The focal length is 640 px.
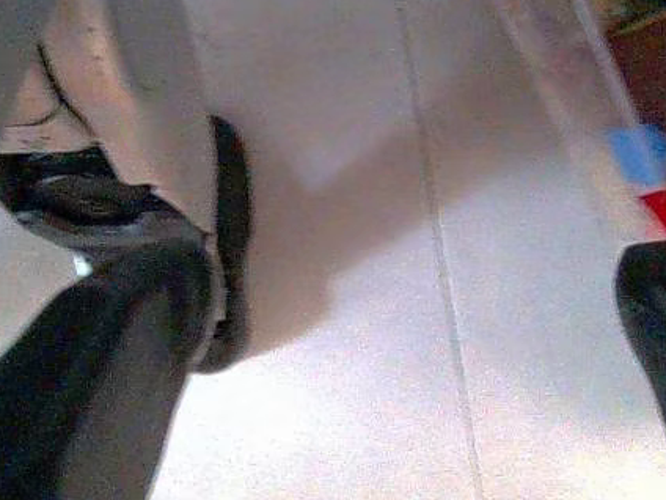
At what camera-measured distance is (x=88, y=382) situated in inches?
2.67

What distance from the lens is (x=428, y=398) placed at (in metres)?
0.553

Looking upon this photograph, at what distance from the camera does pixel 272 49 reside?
0.558m

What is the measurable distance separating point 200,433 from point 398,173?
0.276 meters

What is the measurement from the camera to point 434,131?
21.95 inches

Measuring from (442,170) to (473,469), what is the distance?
256mm

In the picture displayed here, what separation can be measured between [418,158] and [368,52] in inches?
4.14

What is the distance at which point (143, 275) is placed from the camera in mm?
83

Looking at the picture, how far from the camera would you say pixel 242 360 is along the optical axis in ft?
1.806

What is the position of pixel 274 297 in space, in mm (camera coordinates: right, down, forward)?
(-50, 40, 554)

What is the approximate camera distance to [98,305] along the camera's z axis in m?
0.075

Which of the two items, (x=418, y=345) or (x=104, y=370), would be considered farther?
(x=418, y=345)

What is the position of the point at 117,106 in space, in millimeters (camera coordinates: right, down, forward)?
(-63, -42, 187)

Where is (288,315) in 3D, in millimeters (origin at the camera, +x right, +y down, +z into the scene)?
(-37, 54, 554)

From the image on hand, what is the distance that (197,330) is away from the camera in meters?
0.099

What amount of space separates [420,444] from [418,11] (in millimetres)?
377

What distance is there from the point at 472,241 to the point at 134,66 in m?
0.410

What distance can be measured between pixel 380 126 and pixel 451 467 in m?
0.300

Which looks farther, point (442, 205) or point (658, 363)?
point (442, 205)

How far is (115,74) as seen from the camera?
0.581ft
